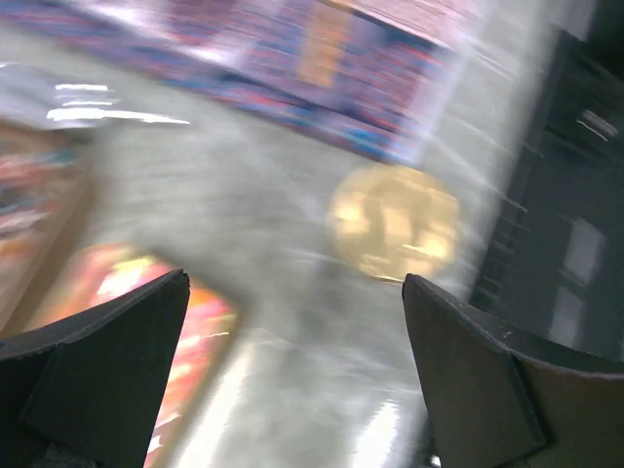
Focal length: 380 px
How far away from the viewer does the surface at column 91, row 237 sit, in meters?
0.348 meters.
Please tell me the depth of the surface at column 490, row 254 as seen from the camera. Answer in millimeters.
329 millimeters.
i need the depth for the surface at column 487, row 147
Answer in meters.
0.356 meters.
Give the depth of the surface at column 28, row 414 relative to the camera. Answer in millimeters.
66 millimeters.
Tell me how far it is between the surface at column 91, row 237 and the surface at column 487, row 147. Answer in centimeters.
37.6 centimeters.
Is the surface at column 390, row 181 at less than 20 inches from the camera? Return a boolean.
True
